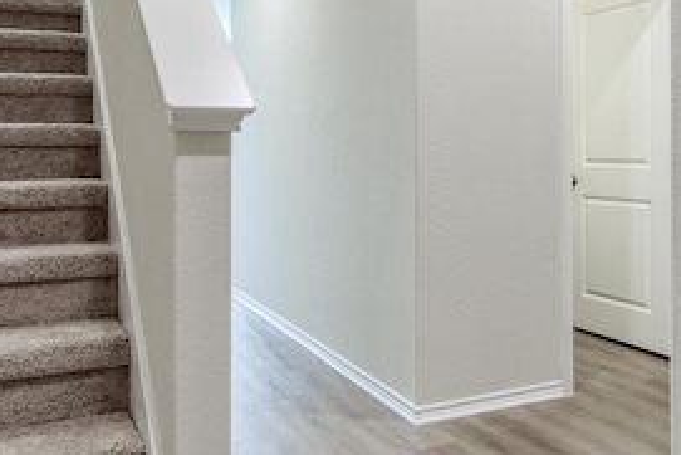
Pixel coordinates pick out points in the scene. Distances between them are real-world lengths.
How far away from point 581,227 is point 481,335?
1.61m

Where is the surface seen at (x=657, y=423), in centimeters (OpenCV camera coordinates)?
(123, 74, 275)

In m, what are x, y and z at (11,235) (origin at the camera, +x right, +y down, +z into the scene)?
(-0.93, 0.01, 2.11)

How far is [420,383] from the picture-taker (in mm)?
2811

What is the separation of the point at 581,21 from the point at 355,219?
79.3 inches

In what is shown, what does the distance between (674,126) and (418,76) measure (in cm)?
129

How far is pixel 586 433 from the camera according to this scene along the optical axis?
8.77ft

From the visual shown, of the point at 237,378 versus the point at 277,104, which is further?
the point at 277,104

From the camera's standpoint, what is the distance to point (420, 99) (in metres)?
2.69

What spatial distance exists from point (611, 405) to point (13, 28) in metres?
2.80

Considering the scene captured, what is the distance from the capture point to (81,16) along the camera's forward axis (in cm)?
280

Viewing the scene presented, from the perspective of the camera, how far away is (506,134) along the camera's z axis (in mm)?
2848

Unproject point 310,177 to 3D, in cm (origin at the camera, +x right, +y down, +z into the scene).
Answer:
(-15, -28, 377)

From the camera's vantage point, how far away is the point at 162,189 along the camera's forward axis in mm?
1462

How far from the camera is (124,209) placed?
1963 mm

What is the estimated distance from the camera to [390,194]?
293 cm

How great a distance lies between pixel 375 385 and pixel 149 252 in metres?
1.74

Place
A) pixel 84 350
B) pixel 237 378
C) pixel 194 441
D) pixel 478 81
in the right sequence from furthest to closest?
pixel 237 378, pixel 478 81, pixel 84 350, pixel 194 441

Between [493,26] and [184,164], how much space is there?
185 cm

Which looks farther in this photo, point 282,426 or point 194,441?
point 282,426

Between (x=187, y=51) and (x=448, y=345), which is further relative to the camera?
(x=448, y=345)

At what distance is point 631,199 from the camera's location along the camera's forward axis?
3800 millimetres

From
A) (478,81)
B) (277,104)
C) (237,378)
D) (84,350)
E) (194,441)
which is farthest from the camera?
(277,104)
